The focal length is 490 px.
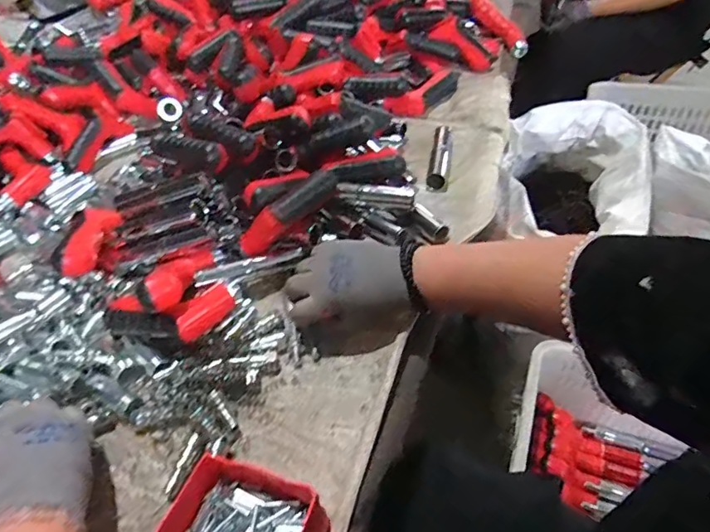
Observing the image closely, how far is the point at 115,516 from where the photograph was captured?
425 millimetres

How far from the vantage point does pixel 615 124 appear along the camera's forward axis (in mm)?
957

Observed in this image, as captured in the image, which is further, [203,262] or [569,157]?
[569,157]

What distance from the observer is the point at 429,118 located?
32.18 inches

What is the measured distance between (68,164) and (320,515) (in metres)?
0.665

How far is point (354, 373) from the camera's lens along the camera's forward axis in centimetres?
48.5

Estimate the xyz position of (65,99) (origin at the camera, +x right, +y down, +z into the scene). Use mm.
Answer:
(-481, -275, 807)

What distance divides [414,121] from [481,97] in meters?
0.119

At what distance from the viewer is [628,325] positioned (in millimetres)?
369

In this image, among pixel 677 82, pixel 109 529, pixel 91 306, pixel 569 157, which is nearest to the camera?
pixel 109 529

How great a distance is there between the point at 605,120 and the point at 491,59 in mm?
261

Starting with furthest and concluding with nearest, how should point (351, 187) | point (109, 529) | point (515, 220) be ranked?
point (515, 220)
point (351, 187)
point (109, 529)

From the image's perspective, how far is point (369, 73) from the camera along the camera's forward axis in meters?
0.825

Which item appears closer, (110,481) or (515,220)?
(110,481)

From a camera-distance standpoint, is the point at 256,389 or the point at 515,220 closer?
the point at 256,389

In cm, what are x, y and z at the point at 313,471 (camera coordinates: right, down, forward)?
(-3.6, 18.1, 43.0)

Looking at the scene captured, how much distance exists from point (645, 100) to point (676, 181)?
2.534 ft

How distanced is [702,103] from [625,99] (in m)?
0.218

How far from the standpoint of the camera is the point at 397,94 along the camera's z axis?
0.833 metres

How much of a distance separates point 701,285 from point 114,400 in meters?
0.511

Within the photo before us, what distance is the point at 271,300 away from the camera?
56.9 cm

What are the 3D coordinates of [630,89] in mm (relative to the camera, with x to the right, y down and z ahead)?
(779, -500, 1400)

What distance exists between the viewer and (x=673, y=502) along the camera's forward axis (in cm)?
26.7
